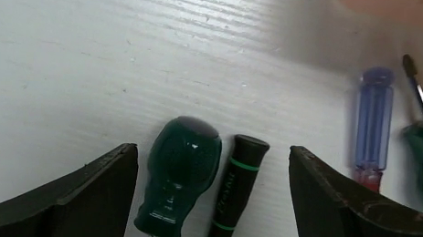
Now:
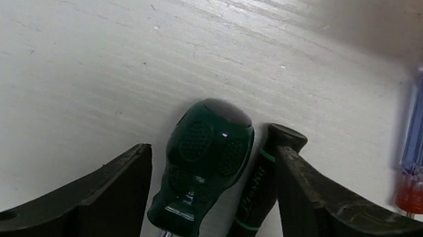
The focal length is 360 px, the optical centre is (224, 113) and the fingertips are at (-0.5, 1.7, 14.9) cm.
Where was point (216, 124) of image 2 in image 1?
[187, 137]
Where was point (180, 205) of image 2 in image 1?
[162, 210]
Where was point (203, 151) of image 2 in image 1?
[178, 161]
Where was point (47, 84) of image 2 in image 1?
[39, 114]
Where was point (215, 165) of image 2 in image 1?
[189, 173]
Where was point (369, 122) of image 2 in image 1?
[323, 127]
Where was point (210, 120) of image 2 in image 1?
[182, 134]
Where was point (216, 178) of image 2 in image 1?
[191, 184]
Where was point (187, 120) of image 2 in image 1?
[163, 136]
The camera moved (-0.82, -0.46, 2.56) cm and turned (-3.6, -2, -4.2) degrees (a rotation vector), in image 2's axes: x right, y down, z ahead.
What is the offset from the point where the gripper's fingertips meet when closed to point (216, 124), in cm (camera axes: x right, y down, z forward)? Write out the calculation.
In image 1: (187, 137)
Lens distortion: small
Without the rotation = (187, 137) rotated by (3.6, 2, 4.2) degrees = (199, 112)
Shift in x = 199 - 216 = -17 px
Pixels from centre = 199 - 224 = -25 px
Depth = (focal length · move right - pixels from centre · move ahead) / shift = (360 · (-0.82) - (-25) · 2.56) / (-17) = (-295.2 - (-64)) / (-17) = -231.2 / (-17) = 13.6 cm
Right of the camera = (x - centre x) · depth / focal length = (216 - 224) · 13.6 / 360 = -0.3 cm
Down from the camera = (y - centre y) · depth / focal length = (124 - 113) · 13.6 / 360 = 0.4 cm
From the fingertips = (right, down, depth) - fingertips = (-0.3, 0.4, 13.6) - (-0.5, 1.7, 14.9) = (0.2, -1.3, -1.3) cm
Between the fingers? no
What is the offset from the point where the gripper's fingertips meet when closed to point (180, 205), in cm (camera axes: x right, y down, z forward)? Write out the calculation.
In image 1: (162, 210)
Lens distortion: small
Without the rotation = (162, 210) rotated by (3.6, 2, 4.2) degrees = (170, 181)
Shift in y = 181 - 205 = -24 px
Pixels from centre = 181 - 113 = 68 px
Depth = (focal length · move down - pixels from centre · move ahead) / shift = (360 · (-0.46) - 68 · 2.56) / (-24) = (-165.6 - 174.08) / (-24) = -339.68 / (-24) = 14.2 cm
Right of the camera = (x - centre x) · depth / focal length = (180 - 224) · 14.2 / 360 = -1.7 cm
Down from the camera = (y - centre y) · depth / focal length = (205 - 113) · 14.2 / 360 = 3.6 cm
From the fingertips = (right, down, depth) - fingertips = (-1.7, 3.6, 14.2) - (-0.5, 1.7, 14.9) = (-1.2, 1.9, -0.7) cm
Between the fingers? yes
